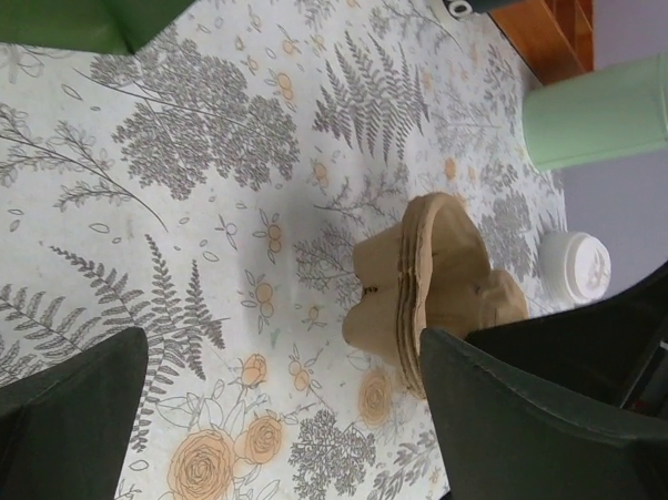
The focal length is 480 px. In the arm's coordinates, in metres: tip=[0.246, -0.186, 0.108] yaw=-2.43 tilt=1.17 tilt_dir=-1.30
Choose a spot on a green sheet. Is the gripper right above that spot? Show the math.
Green sheet: pixel (104, 27)
Spot straight below the gripper: (134, 328)
Offset right in the image ≈ -0.027 m
Offset up in the image ≈ 0.129 m
Image right, in the arm's axes = (cos(yaw), sin(yaw)) = (cos(-2.43), sin(-2.43)) = (-0.757, -0.653)
Image up, in the arm's axes = (-sin(yaw), cos(yaw)) = (0.653, -0.757)
Move = offset right * image right + offset up * image up = -0.027 * (-0.757, -0.653) + 0.129 * (0.653, -0.757) = (0.105, -0.080) m
New position = tip + move = (0.246, -0.186) + (0.105, -0.080) = (0.351, -0.266) m
Length of the move = sqrt(0.105^2 + (-0.080)^2) = 0.132 m
Lined up (within 0.02 m)? 0.132 >= 0.02, so no
